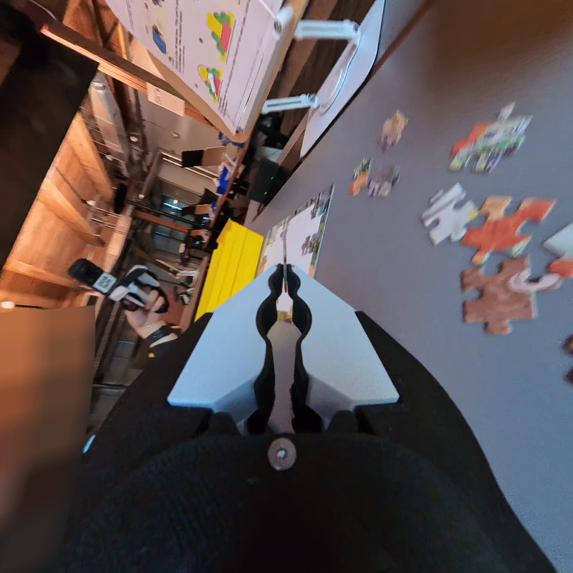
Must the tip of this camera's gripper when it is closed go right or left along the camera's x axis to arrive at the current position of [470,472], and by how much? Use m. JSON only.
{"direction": "right", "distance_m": 0.040}

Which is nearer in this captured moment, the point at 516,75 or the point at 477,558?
the point at 477,558

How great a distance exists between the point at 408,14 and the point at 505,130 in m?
0.278

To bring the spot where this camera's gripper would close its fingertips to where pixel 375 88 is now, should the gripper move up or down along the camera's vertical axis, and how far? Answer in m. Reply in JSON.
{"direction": "up", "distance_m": 0.253}

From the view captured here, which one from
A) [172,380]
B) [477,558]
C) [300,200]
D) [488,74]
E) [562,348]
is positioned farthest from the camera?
[300,200]

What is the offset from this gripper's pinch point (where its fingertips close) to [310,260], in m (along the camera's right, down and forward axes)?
(0.037, -0.025, 0.205)

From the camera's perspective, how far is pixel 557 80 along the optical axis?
0.137 m

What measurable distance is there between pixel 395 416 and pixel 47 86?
4.115 metres

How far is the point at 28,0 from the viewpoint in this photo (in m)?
2.496

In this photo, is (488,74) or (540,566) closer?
(540,566)

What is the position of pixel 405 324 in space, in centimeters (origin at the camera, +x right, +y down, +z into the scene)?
(9.1, 2.9, 18.4)

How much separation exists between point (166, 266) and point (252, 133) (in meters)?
1.483

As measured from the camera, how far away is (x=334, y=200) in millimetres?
343

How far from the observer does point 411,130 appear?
235 mm

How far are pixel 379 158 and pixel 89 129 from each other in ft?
22.022

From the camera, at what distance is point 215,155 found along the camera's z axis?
2.559m

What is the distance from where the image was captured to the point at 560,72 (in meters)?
0.136

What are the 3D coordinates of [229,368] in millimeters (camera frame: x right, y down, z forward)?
(-17, 25, 73)

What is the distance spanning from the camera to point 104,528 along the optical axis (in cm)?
4.1

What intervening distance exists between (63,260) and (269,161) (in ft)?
20.102

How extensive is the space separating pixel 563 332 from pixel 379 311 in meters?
0.111

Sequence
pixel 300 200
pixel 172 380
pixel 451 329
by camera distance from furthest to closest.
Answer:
pixel 300 200 → pixel 451 329 → pixel 172 380

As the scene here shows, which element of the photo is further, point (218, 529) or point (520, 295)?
point (520, 295)

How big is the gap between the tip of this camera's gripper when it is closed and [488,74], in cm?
20.7

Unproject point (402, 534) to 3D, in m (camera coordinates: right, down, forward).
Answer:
(0.019, 0.041, 0.040)

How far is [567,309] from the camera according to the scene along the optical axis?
109 millimetres

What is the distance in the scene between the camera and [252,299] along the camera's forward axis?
102 mm
